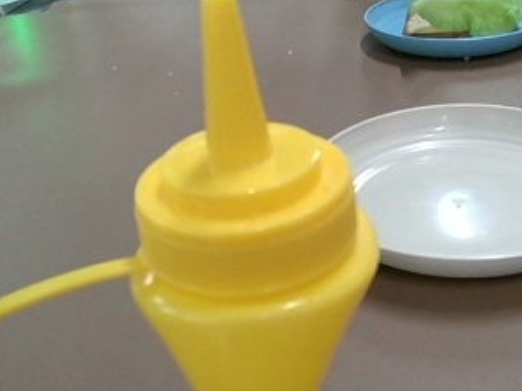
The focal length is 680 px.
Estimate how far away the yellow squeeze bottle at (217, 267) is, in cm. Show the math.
Physical size ~ 3.6 cm
Edges: (141, 242), (351, 313)
Size in the image = sqrt((351 - 141)**2 + (313 - 242)**2) = 222 px
Distance from the camera = focal length * physical size / size in the image = 680 * 3.6 / 222 = 11.0 cm
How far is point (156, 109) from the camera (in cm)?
62.3
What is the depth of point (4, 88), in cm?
70.5
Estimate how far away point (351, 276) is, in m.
0.112
